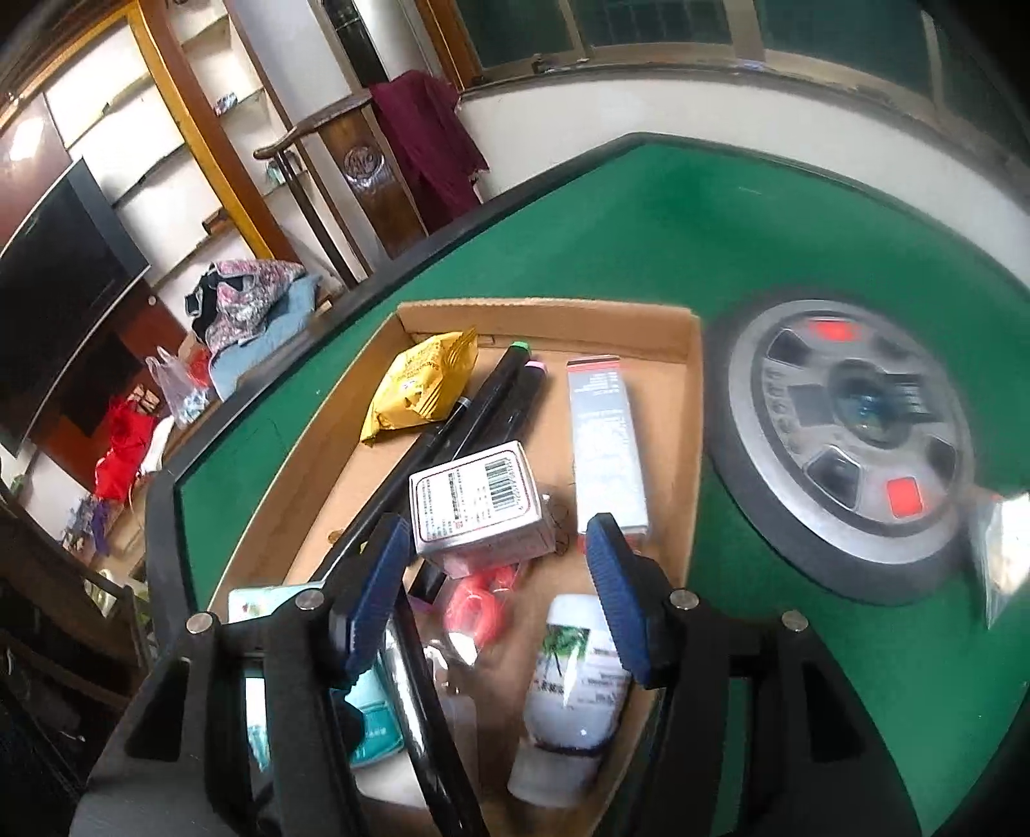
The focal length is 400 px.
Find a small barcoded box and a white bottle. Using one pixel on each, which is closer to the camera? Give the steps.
Small barcoded box: at (479, 502), depth ≈ 13.4 cm
White bottle: at (572, 682), depth ≈ 10.2 cm
Comparison: 10.2 < 13.4
Answer: white bottle
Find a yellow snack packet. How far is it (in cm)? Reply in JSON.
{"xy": [419, 387], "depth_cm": 19.4}
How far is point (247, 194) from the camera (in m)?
1.221
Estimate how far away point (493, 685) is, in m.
0.135
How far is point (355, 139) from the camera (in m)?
0.749
